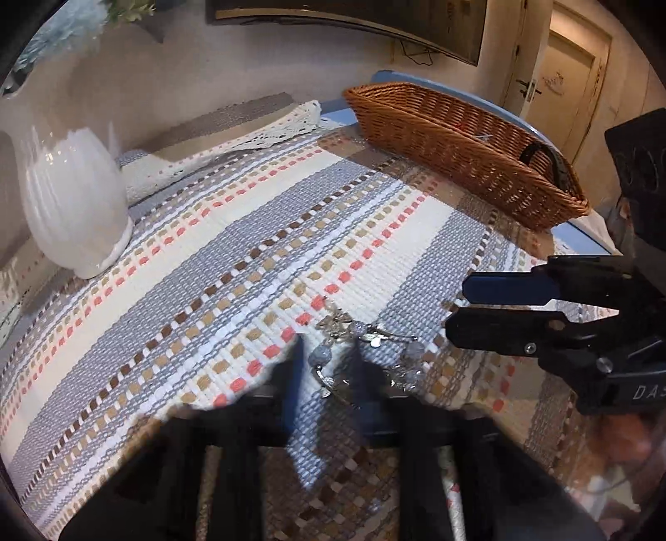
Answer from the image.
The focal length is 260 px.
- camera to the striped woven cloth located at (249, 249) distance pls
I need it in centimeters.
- 16.6 cm
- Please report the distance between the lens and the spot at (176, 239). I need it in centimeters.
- 17.0 cm
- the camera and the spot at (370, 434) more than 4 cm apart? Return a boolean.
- True
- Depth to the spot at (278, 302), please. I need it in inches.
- 5.7 in
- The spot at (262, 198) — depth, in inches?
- 7.9 in
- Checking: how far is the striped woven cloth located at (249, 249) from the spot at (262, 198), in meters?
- 0.058 m
